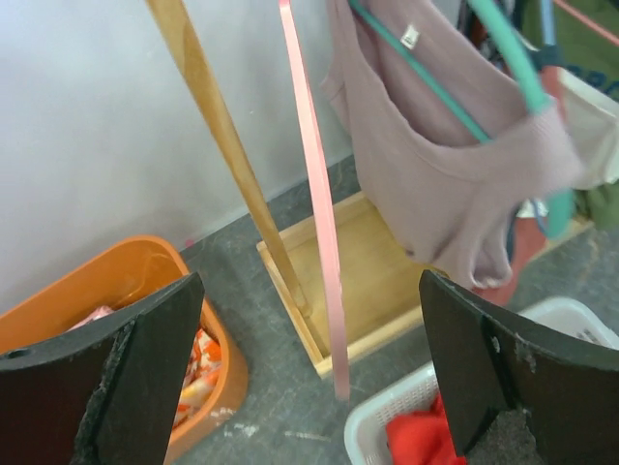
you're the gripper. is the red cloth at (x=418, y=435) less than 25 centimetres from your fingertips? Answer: Nope
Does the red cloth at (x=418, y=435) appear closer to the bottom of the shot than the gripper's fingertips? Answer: Yep
